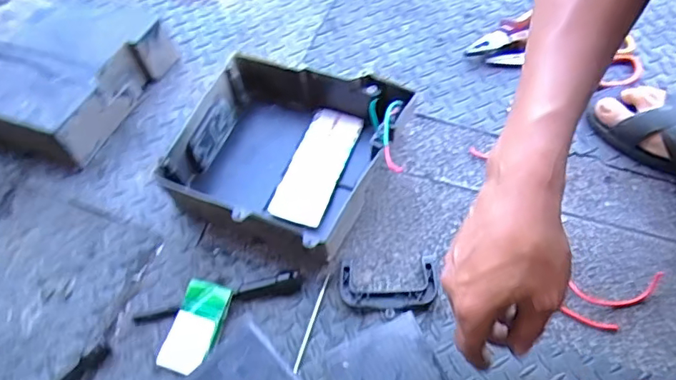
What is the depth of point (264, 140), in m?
0.638
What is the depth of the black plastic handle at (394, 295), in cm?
62.5
